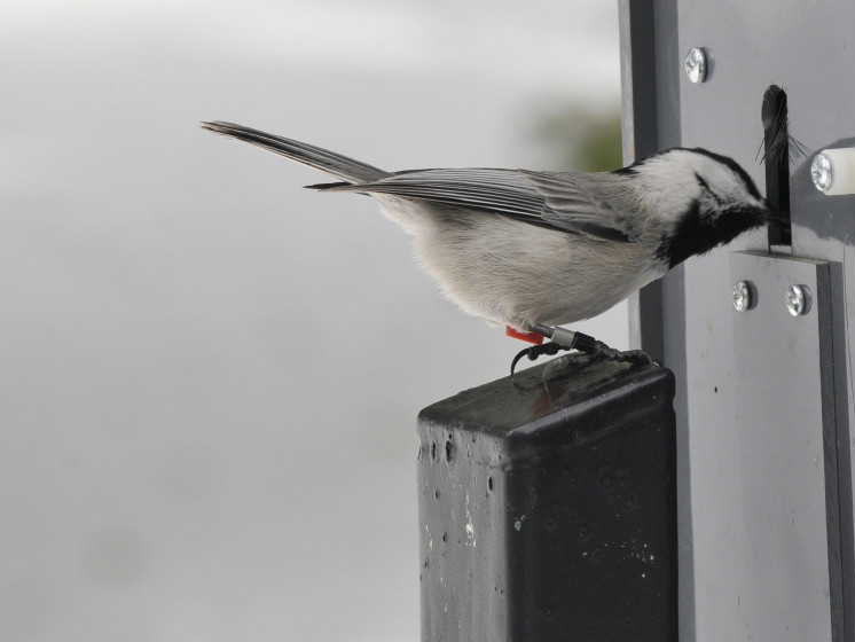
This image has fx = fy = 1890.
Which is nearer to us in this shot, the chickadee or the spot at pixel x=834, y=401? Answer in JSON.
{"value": "spot at pixel x=834, y=401"}

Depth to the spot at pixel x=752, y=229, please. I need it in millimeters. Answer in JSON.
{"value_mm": 387}

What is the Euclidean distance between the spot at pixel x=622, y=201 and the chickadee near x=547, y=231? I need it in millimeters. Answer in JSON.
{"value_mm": 18}

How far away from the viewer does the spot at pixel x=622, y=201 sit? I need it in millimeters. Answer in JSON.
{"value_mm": 417}

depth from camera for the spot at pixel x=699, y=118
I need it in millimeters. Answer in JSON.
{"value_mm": 403}

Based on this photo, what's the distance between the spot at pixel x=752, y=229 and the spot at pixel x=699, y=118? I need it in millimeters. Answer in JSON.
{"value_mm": 31}

